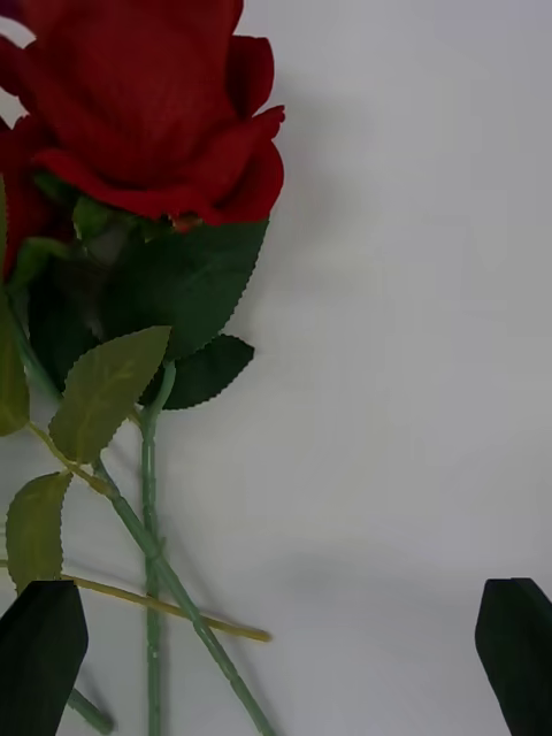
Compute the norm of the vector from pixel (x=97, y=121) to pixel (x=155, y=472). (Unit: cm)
13.4

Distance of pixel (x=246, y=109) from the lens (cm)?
13.6

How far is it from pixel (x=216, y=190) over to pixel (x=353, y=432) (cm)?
10.4

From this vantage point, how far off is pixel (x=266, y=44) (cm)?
13.0

